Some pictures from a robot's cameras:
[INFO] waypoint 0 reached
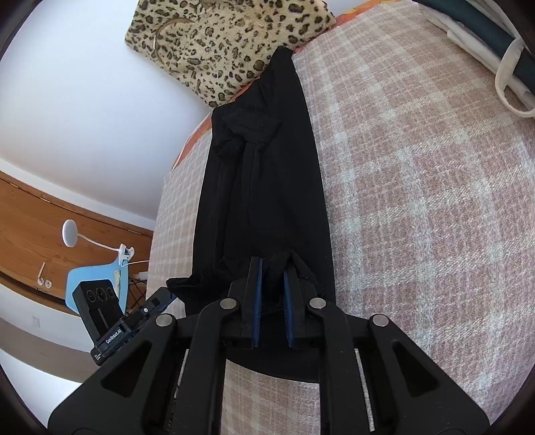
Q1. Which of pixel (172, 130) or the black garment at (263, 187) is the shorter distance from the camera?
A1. The black garment at (263, 187).

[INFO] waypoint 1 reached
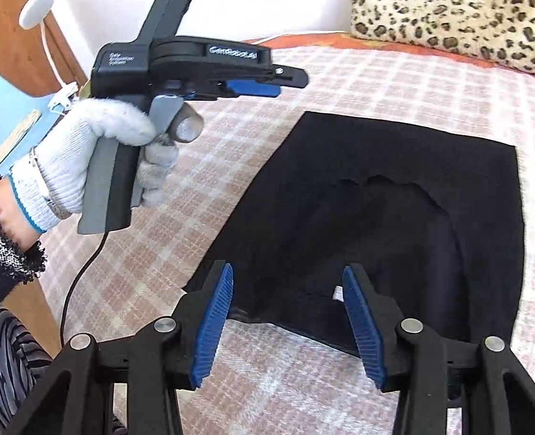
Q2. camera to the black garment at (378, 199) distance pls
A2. 0.220 metres.

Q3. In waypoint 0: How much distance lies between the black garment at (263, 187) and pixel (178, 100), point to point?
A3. 0.523 metres.

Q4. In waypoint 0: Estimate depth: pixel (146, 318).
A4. 0.186 metres.

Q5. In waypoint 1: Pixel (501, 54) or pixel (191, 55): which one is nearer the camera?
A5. Pixel (191, 55).

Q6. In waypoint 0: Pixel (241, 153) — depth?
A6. 0.265 metres.

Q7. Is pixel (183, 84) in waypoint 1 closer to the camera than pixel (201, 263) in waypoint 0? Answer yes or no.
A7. Yes.

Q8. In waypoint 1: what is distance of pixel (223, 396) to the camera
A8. 0.170 metres.

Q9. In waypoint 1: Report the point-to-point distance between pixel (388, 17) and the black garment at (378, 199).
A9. 0.375 metres.

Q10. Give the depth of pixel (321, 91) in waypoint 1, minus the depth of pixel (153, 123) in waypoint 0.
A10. -0.262 metres.

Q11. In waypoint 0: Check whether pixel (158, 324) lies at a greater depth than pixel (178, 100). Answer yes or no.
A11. No.

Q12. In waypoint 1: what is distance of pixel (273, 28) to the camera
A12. 0.625 metres.

